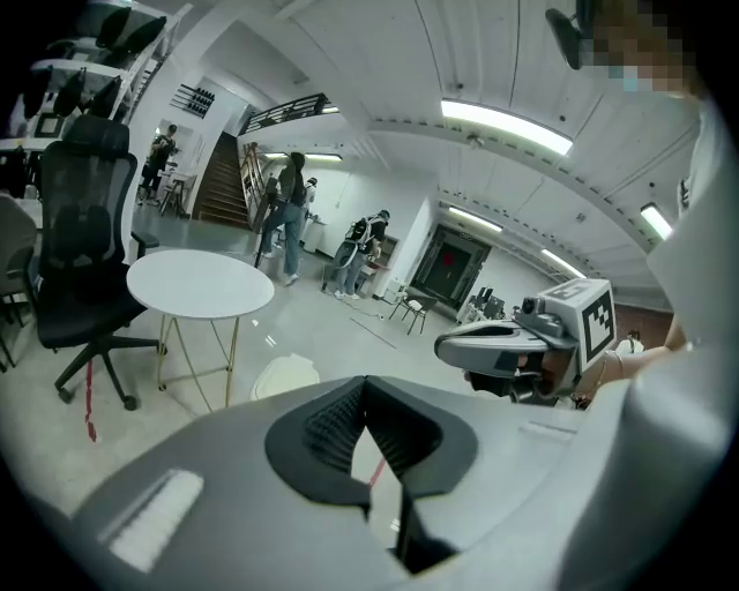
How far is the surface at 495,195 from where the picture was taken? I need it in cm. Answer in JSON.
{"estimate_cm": 260.8}
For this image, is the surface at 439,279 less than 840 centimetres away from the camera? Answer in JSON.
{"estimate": true}
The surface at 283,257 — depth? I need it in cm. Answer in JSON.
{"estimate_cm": 249.4}
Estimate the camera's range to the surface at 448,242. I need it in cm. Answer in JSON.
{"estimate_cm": 499.1}
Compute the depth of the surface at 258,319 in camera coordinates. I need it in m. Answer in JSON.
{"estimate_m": 1.418}
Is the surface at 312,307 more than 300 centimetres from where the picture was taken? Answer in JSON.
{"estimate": false}
